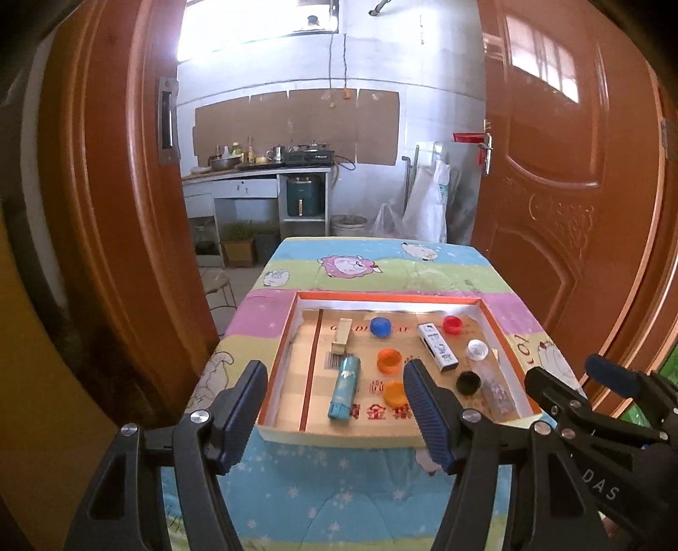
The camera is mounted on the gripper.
Of the white printed lighter at pixel (x=437, y=348) and pixel (x=207, y=249), which is a longer way from the camera?
A. pixel (x=207, y=249)
B. the white printed lighter at pixel (x=437, y=348)
Answer: A
How much depth separates the cartoon-sheep cloth at pixel (x=339, y=500) from the blue cap at pixel (x=380, y=326)?
A. 27.4 centimetres
B. 17.8 centimetres
Answer: B
How far is it from the white printed lighter at pixel (x=437, y=348) over to the black cap at pixel (x=468, y=382)?
A. 3.8 centimetres
B. 1.4 centimetres
C. 6.2 centimetres
D. 2.3 centimetres
Answer: C
